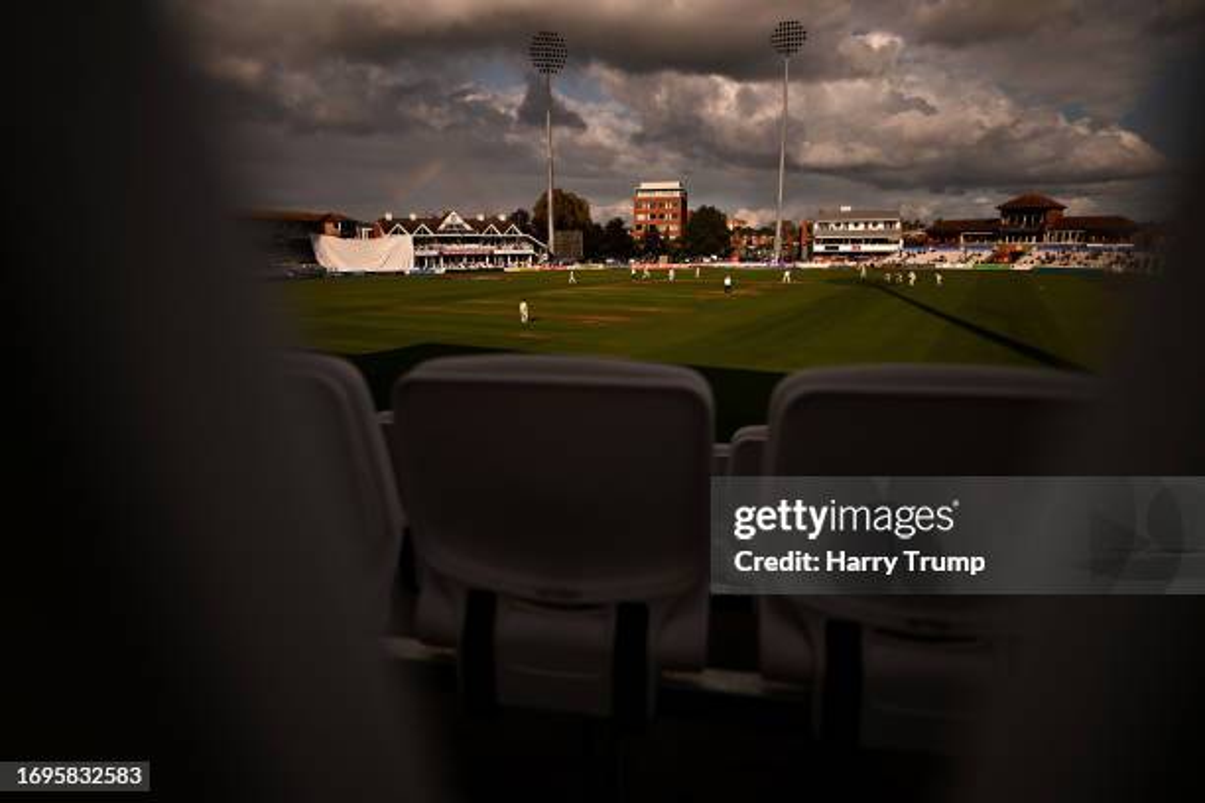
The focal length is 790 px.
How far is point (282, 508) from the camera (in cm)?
88.6
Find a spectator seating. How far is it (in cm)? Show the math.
Pixel: (560, 524)
Endpoints: (508, 355), (611, 713)
Apparent span = √((611 - 508)² + (713 - 355)²) = 373 px
Physical span ≈ 52.0 cm
Depth = focal length × physical span / apparent span = 790 × 52.0 / 373 = 110.1 cm
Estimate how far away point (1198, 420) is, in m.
0.83
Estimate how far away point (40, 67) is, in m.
0.86
